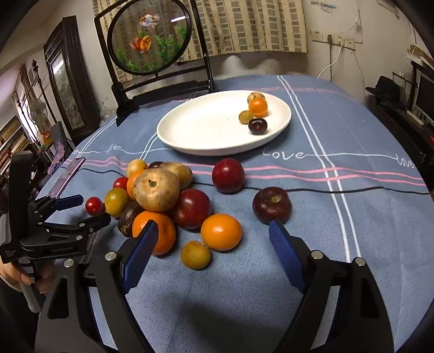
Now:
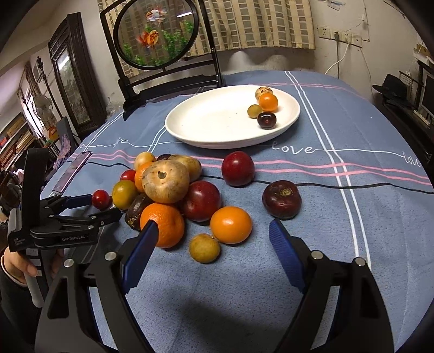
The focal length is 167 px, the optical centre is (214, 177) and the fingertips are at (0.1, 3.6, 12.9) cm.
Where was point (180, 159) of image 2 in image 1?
[171, 167]
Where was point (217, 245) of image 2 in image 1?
[208, 252]
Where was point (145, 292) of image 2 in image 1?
[139, 298]
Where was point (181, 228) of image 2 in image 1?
[173, 235]
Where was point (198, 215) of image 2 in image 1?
[189, 223]
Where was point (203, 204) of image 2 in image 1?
[193, 211]
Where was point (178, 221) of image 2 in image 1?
[169, 228]
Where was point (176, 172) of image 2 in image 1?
[166, 181]
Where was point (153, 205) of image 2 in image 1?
[145, 213]
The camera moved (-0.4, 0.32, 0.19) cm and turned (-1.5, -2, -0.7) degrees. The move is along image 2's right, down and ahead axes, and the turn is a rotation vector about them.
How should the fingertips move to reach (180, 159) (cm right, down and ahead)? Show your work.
In image 1: (171, 167)
Lens distortion: small
Corrected for the turn = (171, 167) rotated by (1.5, 2, 0.7) degrees = (177, 162)
Disparity in x = 177 - 180 = -3 px, too small to triangulate
Depth by eye: about 19.8 cm
Right of the camera = (x - centre x) * depth / focal length = (180 - 214) * 19.8 / 167 = -4.0 cm
Down from the camera = (y - centre y) * depth / focal length = (159 - 177) * 19.8 / 167 = -2.1 cm
From the fingertips = (right, down, depth) - fingertips = (-4.0, -2.1, 19.8) - (0.1, 3.6, 12.9) = (-4.1, -5.7, 6.9) cm
Between the fingers? no
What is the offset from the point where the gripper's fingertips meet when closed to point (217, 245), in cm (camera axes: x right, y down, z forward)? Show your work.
In image 1: (208, 252)
Lens distortion: small
Corrected for the turn = (208, 252) rotated by (1.5, 2, 0.7) degrees = (213, 247)
Disparity in x = 213 - 217 = -4 px, too small to triangulate
Depth by eye: about 13.3 cm
Right of the camera: about 0.2 cm
Down from the camera: about 5.7 cm
From the fingertips = (right, down, depth) - fingertips = (0.2, 5.7, 13.3) - (0.1, 3.6, 12.9) = (0.1, 2.1, 0.4) cm
Between the fingers? no
